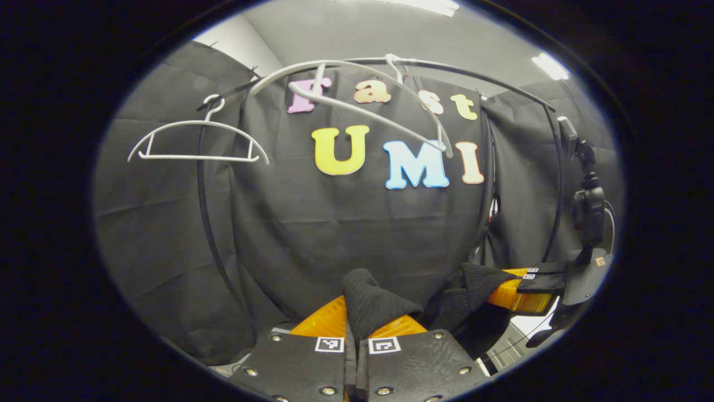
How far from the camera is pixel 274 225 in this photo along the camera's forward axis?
0.885m

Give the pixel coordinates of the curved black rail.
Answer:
[474,73]

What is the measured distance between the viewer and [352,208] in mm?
938

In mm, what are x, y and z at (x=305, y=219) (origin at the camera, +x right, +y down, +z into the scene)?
(-266, 90, 913)

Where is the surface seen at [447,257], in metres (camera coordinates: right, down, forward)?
(0.532, 0.357, 0.908)

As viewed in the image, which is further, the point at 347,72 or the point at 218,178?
the point at 347,72

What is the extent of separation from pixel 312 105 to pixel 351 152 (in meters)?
0.462

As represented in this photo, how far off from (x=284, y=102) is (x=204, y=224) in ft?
3.423

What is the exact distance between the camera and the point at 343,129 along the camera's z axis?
0.965 meters

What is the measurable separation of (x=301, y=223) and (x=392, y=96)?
1.070m

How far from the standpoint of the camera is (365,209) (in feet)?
3.086

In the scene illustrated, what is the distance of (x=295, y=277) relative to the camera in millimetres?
865

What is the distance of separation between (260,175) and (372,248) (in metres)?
0.778

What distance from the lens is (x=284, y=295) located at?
33.58 inches

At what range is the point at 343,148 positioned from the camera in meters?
0.966

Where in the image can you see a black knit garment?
(371,302)

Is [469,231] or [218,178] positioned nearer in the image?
[218,178]

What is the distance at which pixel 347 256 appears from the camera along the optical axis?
89.8cm
